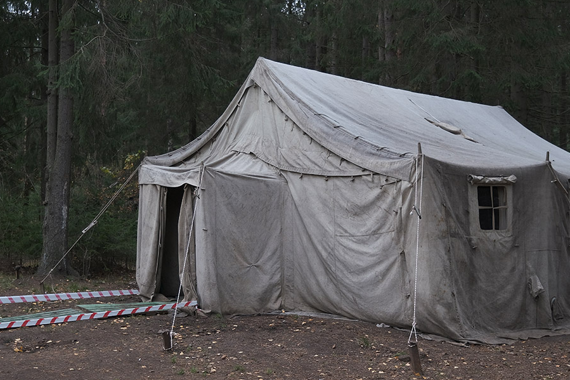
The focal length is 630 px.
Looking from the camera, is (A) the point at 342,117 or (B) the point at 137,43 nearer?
(A) the point at 342,117

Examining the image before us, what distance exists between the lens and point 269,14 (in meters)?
21.1

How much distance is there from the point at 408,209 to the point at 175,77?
10.1m

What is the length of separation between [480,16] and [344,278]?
10.4 metres

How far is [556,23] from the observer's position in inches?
705

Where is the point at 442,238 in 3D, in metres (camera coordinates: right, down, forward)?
(1.85, 0.57, 7.31)

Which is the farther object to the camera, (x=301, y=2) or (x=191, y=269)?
(x=301, y=2)

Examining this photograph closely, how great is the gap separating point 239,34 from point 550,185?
12728 millimetres

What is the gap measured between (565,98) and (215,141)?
1881 cm

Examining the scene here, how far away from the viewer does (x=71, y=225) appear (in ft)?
44.3

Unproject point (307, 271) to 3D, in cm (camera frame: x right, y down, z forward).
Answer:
(32, 114, 883)

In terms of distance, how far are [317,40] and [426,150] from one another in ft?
41.5

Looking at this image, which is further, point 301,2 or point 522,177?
point 301,2

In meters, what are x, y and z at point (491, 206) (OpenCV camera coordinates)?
(2.65, 0.21, 7.99)

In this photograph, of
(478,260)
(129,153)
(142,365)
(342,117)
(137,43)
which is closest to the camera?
(142,365)

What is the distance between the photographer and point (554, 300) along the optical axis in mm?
8306

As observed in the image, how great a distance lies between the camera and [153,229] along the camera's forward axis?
376 inches

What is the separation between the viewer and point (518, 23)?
1557 centimetres

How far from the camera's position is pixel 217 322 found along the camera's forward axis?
803 centimetres

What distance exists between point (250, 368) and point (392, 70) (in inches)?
471

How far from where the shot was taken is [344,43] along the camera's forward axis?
787 inches

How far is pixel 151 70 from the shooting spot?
15627 mm

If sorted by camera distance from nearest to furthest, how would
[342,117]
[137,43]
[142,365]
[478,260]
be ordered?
[142,365]
[478,260]
[342,117]
[137,43]
